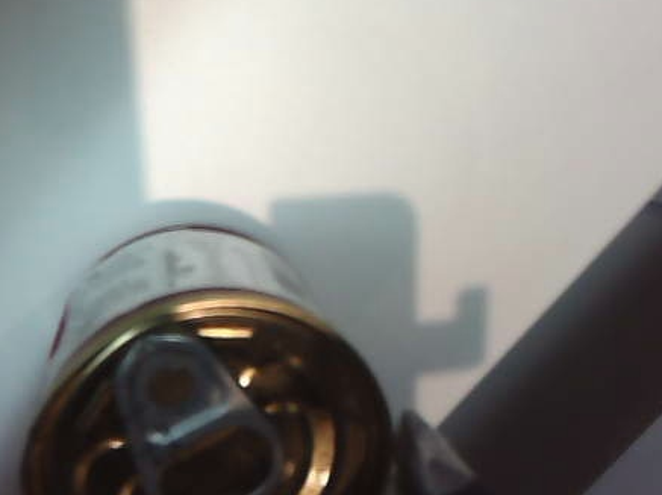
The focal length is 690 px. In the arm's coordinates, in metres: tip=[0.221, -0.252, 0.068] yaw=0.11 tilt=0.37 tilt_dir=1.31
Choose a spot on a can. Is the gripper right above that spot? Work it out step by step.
Can: at (206, 401)
Spot straight below the gripper: (174, 436)
Gap right in the picture: about 0.005 m
Gap up in the picture: about 0.005 m
Picture right, in the arm's axes = (cos(yaw), sin(yaw)) = (cos(0.11), sin(0.11)) = (0.994, 0.110)
Picture up, in the arm's axes = (-sin(yaw), cos(yaw)) = (-0.110, 0.994)
Move = gap right * picture right + gap up * picture up = 0.005 * (0.994, 0.110) + 0.005 * (-0.110, 0.994) = (0.004, 0.006) m
New position = tip + move = (0.221, -0.252) + (0.004, 0.006) = (0.225, -0.246) m
Distance to move = sqrt(0.004^2 + 0.006^2) = 0.007 m
Lined up (within 0.02 m)? 0.007 < 0.02, so yes
